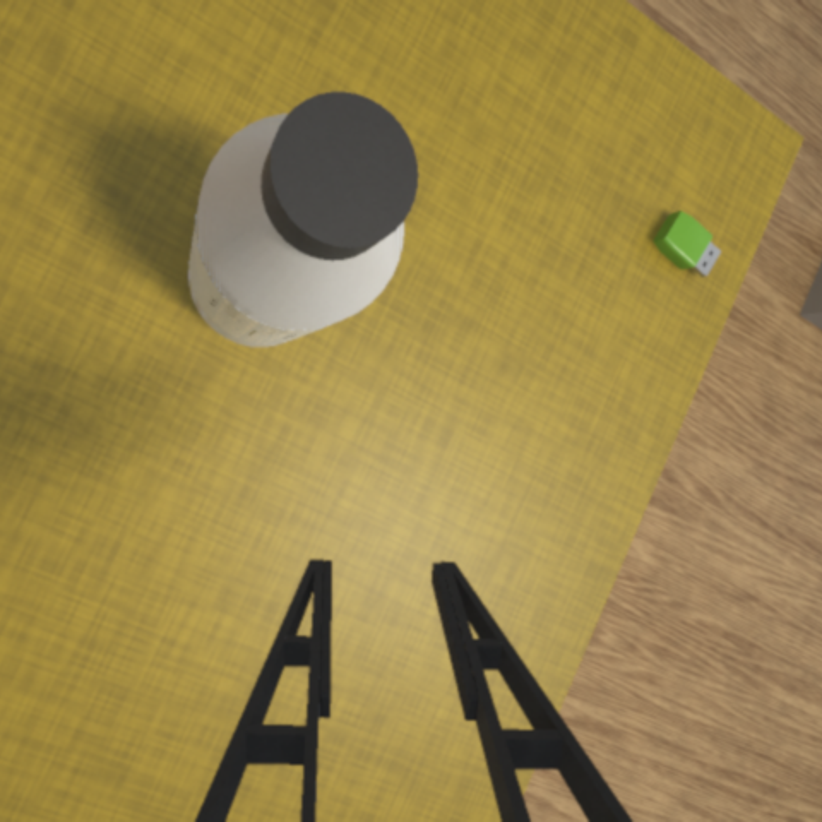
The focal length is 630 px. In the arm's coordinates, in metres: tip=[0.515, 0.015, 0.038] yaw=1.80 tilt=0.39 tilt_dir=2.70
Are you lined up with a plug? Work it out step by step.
Plug: pixel (687, 244)
Where the gripper would land: (289, 490)
Error right in the image: about 0.176 m
Error up in the image: about 0.109 m
Image right, in the arm's axes = (cos(yaw), sin(yaw)) = (cos(1.80), sin(1.80)) = (-0.227, 0.974)
Image up, in the arm's axes = (-sin(yaw), cos(yaw)) = (-0.974, -0.227)
Move = error right * image right + error up * image up = 0.176 * (-0.227, 0.974) + 0.109 * (-0.974, -0.227) = (-0.146, 0.147) m
New position = tip + move = (0.515, 0.015) + (-0.146, 0.147) = (0.369, 0.162) m
Distance to move = sqrt((-0.146)^2 + 0.147^2) = 0.207 m
Lined up (within 0.02 m)? 0.207 >= 0.02, so no
